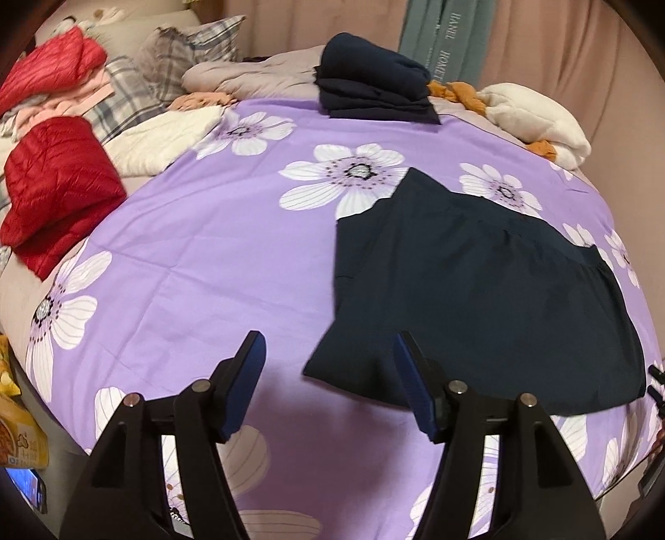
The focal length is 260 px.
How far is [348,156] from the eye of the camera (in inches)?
16.53

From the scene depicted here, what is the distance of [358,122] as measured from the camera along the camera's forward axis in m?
0.531

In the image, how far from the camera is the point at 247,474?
0.131 m

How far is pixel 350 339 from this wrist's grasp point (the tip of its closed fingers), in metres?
0.047

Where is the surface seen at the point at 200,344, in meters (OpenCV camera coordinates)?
(-0.112, 0.062, 0.191)

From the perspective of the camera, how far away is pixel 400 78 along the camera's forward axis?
1.587 feet

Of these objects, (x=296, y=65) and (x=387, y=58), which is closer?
(x=387, y=58)

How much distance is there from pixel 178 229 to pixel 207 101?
523 millimetres

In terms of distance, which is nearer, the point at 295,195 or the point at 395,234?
the point at 395,234

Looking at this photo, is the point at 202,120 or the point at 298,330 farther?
the point at 202,120

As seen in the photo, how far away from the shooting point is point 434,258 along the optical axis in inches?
9.85

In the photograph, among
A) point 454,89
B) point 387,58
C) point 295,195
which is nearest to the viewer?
point 295,195

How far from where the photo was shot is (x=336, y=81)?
1.781 feet

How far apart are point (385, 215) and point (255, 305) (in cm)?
16.6

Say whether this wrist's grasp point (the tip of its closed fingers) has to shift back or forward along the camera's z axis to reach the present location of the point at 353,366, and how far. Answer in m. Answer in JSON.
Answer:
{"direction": "forward", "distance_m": 0.035}

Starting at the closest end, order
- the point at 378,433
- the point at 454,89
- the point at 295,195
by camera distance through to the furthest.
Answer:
1. the point at 378,433
2. the point at 295,195
3. the point at 454,89

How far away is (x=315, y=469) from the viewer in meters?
0.140

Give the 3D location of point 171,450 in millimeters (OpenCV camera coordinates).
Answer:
(-120, 134, 126)

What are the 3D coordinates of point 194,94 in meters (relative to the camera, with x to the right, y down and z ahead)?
(-0.427, -0.549, 0.563)

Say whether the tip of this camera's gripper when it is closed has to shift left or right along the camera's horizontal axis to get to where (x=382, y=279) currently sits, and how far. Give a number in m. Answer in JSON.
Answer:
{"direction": "right", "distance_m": 0.043}

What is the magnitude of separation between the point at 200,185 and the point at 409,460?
0.413 meters

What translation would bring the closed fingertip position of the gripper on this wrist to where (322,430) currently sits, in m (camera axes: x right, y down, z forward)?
(-0.007, 0.081, 0.029)

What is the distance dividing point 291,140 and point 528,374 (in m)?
0.518

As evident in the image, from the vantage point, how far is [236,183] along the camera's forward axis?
13.31 inches

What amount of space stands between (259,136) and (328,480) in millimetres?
551

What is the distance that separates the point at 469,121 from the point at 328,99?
0.392 m

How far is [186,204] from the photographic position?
0.985 feet
